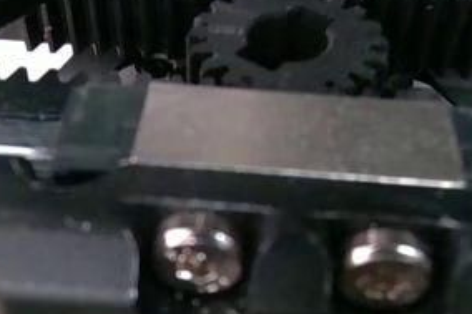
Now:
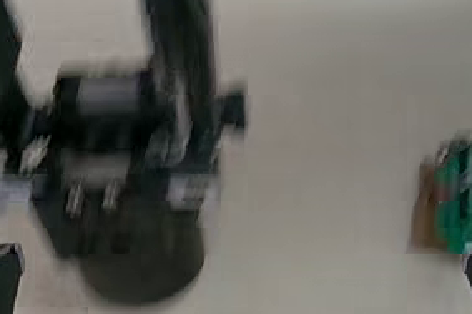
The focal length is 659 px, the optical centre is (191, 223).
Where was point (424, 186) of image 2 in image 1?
out of view
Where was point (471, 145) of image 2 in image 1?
out of view
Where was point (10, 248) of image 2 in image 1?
on the gripper
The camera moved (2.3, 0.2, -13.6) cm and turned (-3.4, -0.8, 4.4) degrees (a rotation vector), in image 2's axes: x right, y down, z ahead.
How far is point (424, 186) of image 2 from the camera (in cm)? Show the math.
Match in image 1: out of view, so can't triangulate
Estimated depth ≈ 24.0 cm
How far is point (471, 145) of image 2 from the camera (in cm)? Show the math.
Match in image 1: out of view, so can't triangulate
Estimated depth ≈ 23.8 cm
